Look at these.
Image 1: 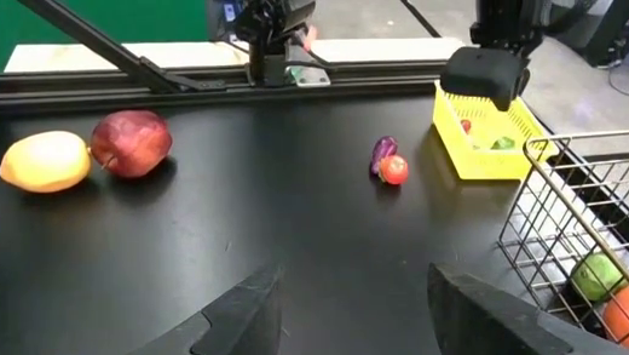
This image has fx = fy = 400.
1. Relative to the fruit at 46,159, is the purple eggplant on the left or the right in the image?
right
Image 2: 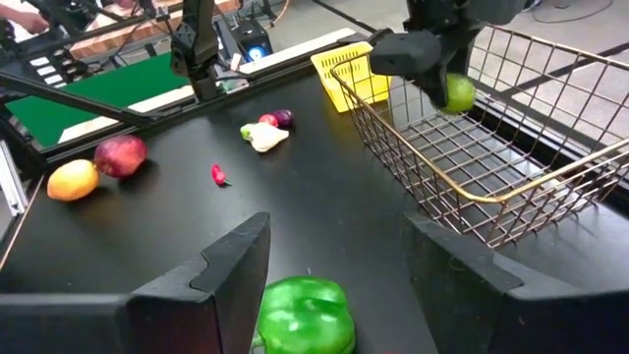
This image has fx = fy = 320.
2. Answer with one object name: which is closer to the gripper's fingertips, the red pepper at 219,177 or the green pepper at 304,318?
the green pepper
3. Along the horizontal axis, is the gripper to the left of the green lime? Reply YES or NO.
YES
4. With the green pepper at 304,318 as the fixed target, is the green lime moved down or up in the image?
down
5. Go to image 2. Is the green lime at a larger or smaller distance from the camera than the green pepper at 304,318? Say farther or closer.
farther
